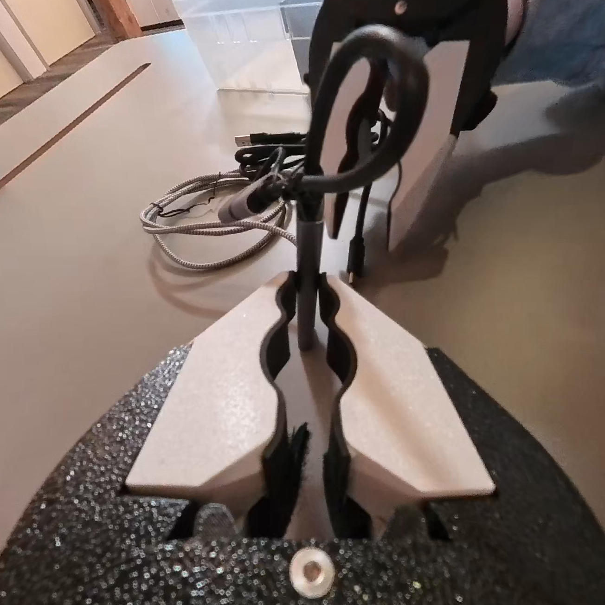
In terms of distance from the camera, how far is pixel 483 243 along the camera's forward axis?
8.58 inches

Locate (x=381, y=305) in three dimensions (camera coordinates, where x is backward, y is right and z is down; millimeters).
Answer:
(-206, 44, 2)

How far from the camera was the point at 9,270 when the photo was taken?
0.313 metres

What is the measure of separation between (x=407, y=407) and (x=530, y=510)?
2.7 centimetres

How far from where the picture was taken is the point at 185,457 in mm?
68

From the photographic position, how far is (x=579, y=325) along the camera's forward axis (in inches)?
6.80

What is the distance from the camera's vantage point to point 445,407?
7.8cm

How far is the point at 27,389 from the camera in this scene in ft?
0.738

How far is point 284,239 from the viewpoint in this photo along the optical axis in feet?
0.860

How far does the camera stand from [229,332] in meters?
0.100

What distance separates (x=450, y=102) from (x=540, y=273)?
3.89 inches

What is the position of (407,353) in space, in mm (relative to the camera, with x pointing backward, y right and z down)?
(-93, 27, 13)

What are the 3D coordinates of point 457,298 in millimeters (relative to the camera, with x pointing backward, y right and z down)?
(-198, 83, -2)

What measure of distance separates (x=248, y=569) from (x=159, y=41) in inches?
33.54

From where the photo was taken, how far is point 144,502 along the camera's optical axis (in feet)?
0.200
